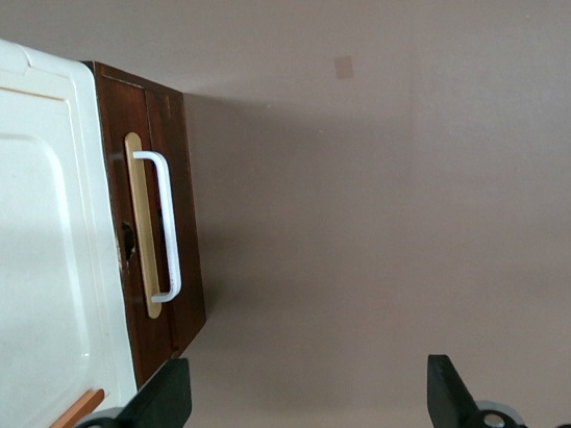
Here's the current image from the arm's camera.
**How far is it, along the gripper's heading, from the fingertips to the white bar handle near <158, 159>?**
0.282 metres

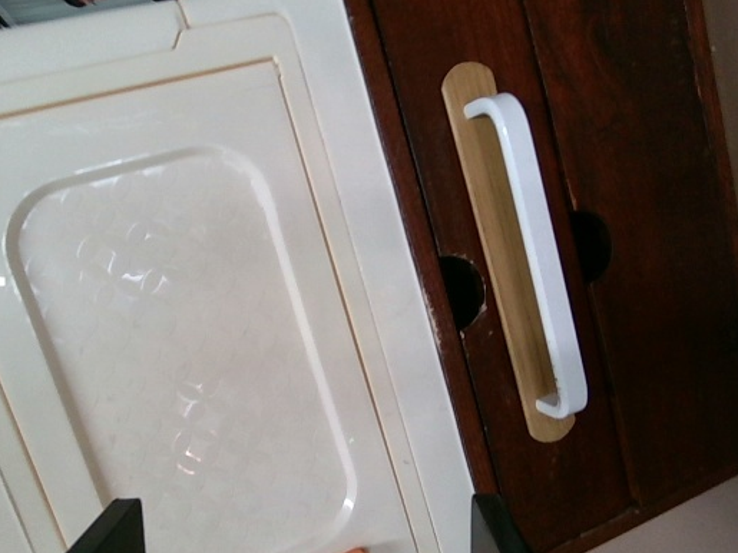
**How far is it, along the gripper's heading, from the fingertips to the white bar handle near <505, 112>?**
0.106 metres

